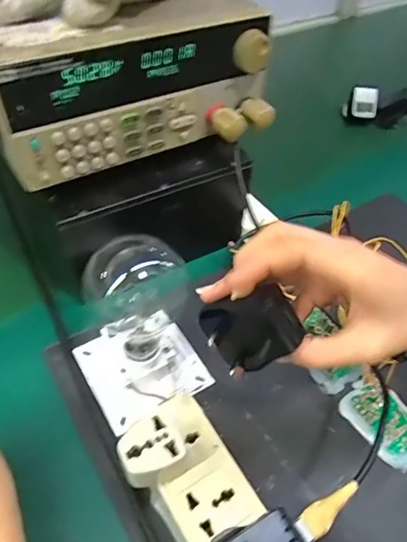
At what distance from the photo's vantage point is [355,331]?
22.9 centimetres

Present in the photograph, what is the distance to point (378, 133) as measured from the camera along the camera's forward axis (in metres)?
0.69

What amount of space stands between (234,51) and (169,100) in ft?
0.21

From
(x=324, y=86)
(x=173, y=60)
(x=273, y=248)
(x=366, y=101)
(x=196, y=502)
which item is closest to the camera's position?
(x=273, y=248)

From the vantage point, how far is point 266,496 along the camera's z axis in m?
0.30

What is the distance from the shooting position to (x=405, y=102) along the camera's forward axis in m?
0.62

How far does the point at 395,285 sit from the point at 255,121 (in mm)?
201

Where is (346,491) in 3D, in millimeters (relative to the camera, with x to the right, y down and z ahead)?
(82, 127, 241)

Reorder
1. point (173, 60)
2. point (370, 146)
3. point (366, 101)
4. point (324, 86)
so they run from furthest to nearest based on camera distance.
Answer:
point (324, 86) → point (370, 146) → point (366, 101) → point (173, 60)

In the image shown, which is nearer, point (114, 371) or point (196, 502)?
point (196, 502)

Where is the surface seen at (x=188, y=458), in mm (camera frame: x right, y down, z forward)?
(-10, 129, 292)

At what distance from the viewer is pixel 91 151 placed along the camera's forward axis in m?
0.33

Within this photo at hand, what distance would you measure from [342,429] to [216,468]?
115 millimetres

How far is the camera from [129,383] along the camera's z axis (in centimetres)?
35.2

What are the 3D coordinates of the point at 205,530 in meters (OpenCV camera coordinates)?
(0.001, 0.164, 0.265)

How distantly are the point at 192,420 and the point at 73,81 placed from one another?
24.8cm

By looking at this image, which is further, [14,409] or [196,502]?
[14,409]

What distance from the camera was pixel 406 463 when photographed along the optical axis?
12.60 inches

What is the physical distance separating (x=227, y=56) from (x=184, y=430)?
11.19 inches

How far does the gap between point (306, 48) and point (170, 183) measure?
0.94 metres

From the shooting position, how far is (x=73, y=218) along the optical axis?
1.119 feet

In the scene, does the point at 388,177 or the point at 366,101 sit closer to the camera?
the point at 366,101

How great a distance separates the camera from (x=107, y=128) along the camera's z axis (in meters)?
0.33
